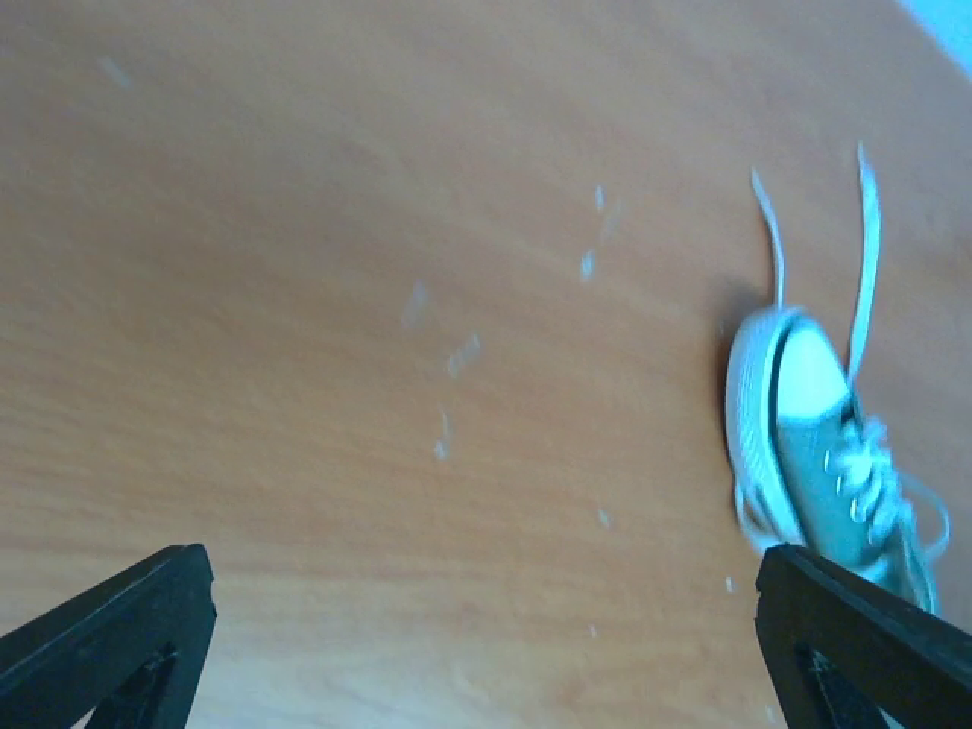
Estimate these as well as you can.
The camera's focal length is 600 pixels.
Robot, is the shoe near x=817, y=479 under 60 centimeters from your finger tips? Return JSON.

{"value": true}

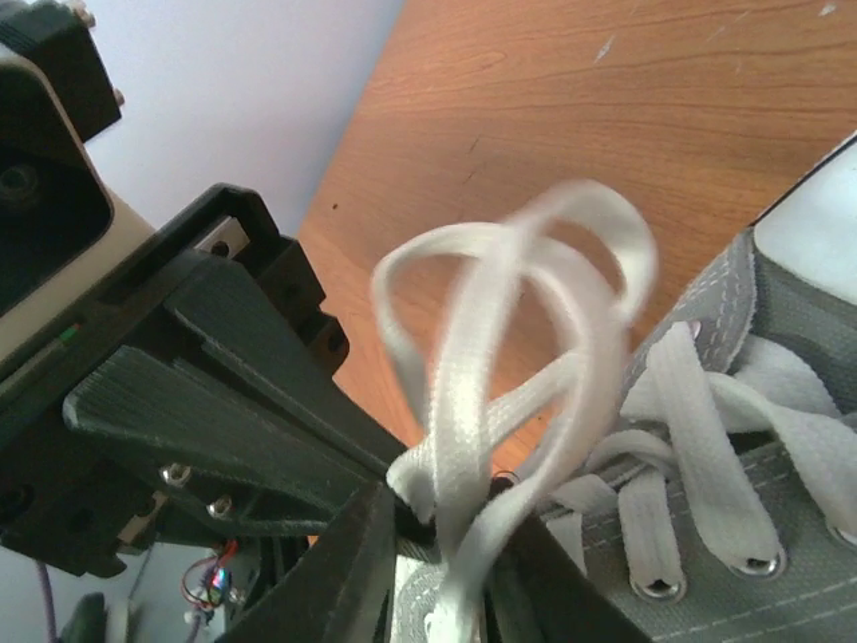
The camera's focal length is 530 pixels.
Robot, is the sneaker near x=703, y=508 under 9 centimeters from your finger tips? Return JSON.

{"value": true}

